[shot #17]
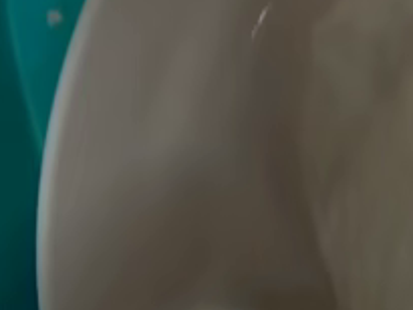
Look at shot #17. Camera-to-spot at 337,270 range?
Somewhere near 10.4 cm.
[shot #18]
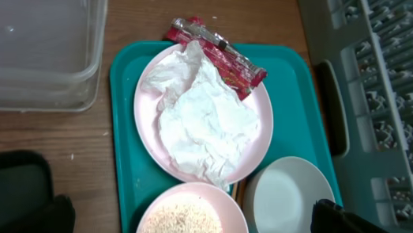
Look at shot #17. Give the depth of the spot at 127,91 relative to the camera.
Approximately 10.4 cm.
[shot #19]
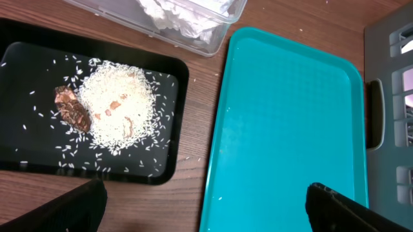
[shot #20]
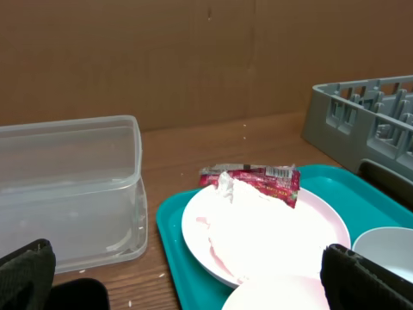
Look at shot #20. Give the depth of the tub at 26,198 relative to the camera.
Roughly 23.7 cm from the viewpoint.
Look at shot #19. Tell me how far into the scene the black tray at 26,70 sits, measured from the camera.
It's roughly 29.3 cm from the lens.
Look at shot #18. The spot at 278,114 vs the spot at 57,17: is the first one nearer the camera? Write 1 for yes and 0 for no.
0
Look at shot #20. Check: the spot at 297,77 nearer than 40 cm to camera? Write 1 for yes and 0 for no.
0
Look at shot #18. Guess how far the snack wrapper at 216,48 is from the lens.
Close to 31.9 cm.
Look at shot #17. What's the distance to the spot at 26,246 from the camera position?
About 11.3 cm.
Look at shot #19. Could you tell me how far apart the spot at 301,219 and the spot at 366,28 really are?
Approximately 48.1 cm.
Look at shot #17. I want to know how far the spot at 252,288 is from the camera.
About 10.9 cm from the camera.
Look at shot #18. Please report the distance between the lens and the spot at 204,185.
The camera is 27.3 cm from the spot at 204,185.
